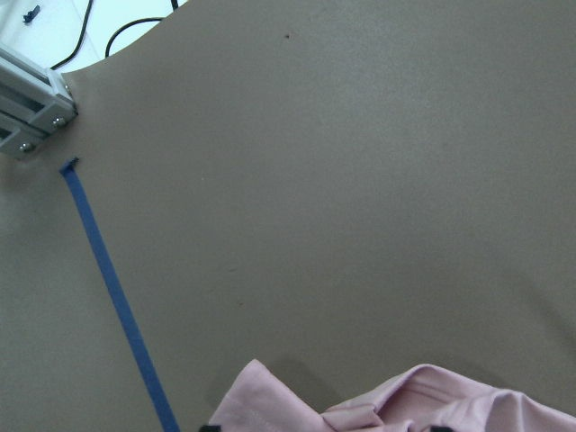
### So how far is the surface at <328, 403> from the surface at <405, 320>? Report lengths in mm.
Around 61 mm.

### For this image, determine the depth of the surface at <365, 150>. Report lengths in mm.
Looks like 250 mm.

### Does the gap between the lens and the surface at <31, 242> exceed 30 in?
no

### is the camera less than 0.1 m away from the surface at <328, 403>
no

